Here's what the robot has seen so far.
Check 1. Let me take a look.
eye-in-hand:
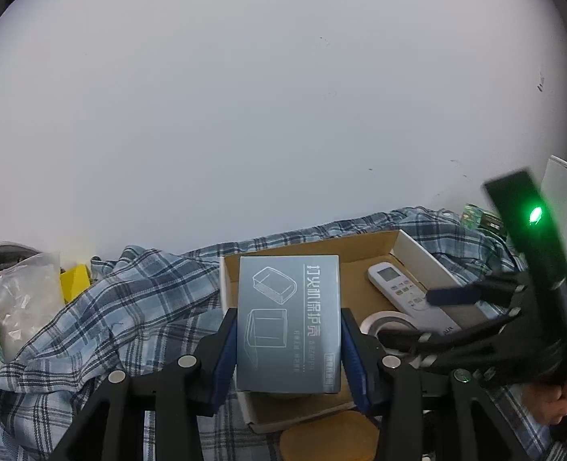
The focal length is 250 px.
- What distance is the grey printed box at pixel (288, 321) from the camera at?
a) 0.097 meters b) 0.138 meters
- a
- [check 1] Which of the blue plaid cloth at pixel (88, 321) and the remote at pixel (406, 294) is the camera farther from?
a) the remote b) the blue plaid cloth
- a
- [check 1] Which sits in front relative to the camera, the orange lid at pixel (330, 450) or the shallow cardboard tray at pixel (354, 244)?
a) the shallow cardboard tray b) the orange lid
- b
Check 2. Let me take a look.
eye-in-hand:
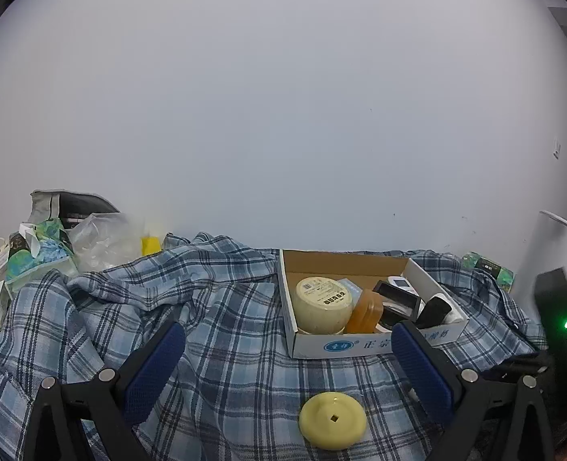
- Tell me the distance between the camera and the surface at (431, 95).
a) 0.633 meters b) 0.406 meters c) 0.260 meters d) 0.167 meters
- b
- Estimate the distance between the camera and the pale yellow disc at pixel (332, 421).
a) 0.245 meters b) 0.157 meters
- b
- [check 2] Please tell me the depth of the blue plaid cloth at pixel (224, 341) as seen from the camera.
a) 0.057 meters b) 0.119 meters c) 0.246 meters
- c
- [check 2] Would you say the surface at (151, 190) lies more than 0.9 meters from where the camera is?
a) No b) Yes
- a
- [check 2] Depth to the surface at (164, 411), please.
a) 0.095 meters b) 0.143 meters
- b
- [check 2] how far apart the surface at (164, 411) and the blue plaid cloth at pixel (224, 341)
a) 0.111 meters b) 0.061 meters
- a
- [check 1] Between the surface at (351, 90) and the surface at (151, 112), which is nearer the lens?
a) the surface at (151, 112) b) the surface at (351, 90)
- a
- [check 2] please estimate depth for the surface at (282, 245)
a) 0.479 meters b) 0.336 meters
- a
